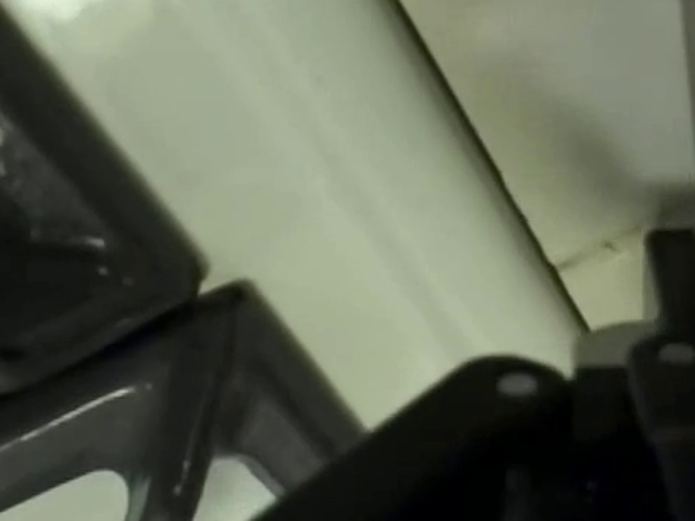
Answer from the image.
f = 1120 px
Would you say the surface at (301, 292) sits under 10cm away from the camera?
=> no
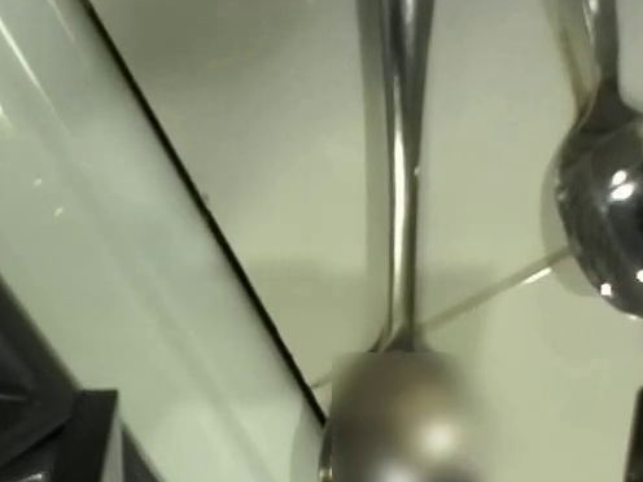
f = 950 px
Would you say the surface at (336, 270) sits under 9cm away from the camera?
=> no
